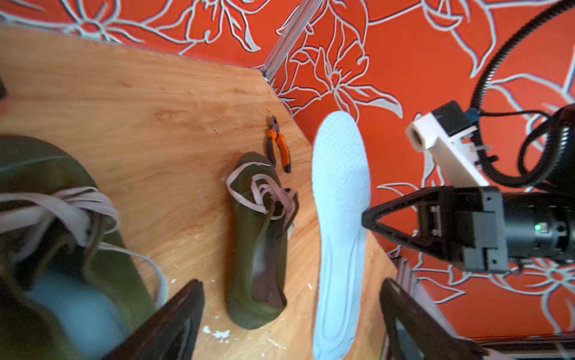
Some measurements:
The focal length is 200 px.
Prompt: Which side of the fingers is the green shoe at (266,205) on, and how far over?
A) right by 36 millimetres B) left by 36 millimetres
Response: B

Prompt: The insole at (84,310) — how far ahead of the fingertips along the approach axis?
A) 44 millimetres B) 30 millimetres C) 65 millimetres
Response: B

Prompt: left or right of the gripper, the insole at (84,310)?
A) right B) left
Response: B

Prompt: Still short of the green shoe at (266,205) after the jaws advance 120 millimetres straight ahead?
A) Yes B) No
Response: A

